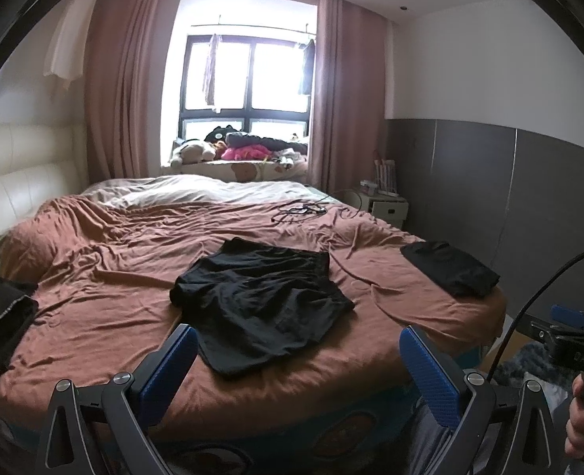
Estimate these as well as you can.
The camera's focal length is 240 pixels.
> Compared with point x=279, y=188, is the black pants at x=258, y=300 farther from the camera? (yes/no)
no
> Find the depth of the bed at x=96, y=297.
45.5 centimeters
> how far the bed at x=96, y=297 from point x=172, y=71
185.9 centimeters
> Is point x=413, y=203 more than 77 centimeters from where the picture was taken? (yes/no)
yes
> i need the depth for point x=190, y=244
75.2 centimeters
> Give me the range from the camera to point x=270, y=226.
96.7 centimeters
